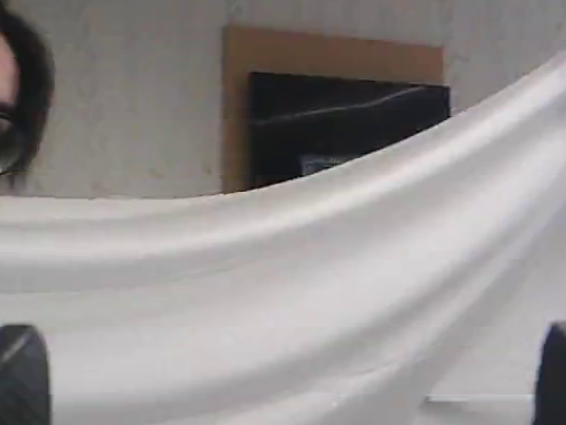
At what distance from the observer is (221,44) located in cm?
475.5

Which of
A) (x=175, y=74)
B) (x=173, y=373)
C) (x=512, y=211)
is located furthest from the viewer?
(x=175, y=74)

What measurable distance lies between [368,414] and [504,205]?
0.46 meters

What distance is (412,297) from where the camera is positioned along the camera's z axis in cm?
163.8

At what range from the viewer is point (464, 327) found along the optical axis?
174.8cm

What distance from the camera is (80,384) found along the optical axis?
1332 mm

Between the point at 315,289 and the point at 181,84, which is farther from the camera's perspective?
the point at 181,84

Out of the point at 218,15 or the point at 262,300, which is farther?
the point at 218,15

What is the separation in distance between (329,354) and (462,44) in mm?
3438

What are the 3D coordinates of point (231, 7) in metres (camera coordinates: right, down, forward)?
(-0.262, -1.037, 4.763)

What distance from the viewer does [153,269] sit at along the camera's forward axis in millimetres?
1370

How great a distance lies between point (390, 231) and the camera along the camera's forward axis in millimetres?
1607

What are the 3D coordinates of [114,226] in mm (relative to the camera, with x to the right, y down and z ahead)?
(-234, 19, 1321)

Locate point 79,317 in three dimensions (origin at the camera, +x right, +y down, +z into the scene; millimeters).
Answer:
(-283, 146, 1331)

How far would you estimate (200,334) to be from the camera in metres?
1.42

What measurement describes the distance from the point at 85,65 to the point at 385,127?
1.48m

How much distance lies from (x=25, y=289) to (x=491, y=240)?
864 mm

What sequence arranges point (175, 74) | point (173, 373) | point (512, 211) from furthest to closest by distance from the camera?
point (175, 74), point (512, 211), point (173, 373)

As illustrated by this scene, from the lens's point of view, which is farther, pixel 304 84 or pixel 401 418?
pixel 304 84

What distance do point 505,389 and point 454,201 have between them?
0.40 metres

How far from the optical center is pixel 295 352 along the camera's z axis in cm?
150.6

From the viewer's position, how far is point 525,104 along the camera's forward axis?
1.76 m

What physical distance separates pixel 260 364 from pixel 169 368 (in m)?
0.15
